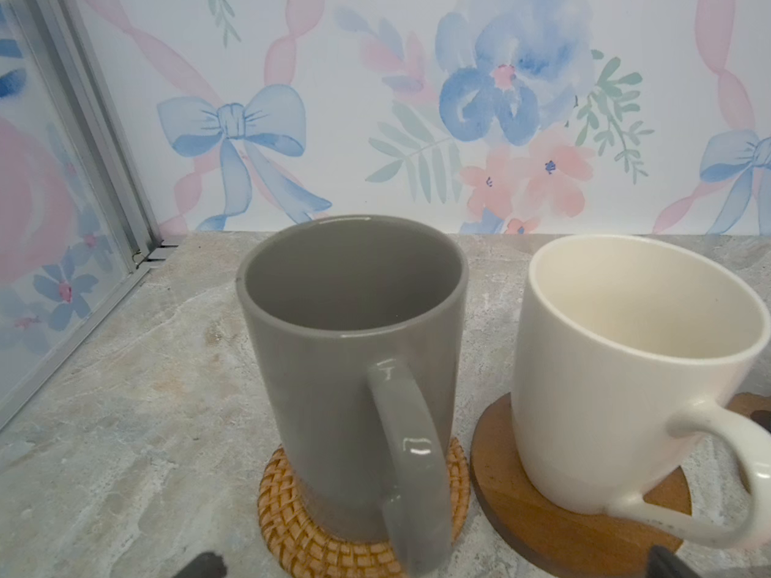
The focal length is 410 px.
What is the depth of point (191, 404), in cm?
24.8
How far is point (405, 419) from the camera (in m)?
0.11
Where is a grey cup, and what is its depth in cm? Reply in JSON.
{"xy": [352, 288], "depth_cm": 17.7}
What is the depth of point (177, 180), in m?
0.42
